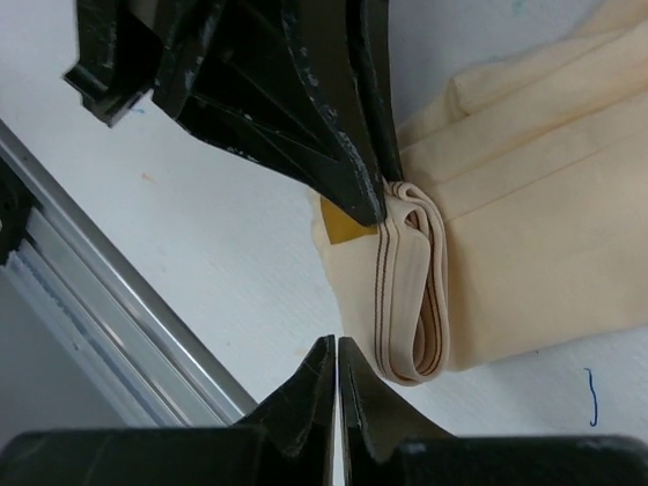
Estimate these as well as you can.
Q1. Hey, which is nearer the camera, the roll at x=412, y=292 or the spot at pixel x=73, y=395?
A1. The roll at x=412, y=292.

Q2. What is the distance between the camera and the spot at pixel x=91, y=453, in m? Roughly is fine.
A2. 0.04 m.

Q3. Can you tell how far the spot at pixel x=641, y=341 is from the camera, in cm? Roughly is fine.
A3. 15 cm.

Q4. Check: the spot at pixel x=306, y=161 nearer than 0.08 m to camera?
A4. No.

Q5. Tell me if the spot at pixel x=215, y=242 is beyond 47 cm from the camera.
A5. No.

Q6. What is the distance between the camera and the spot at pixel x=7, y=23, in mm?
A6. 267 mm.

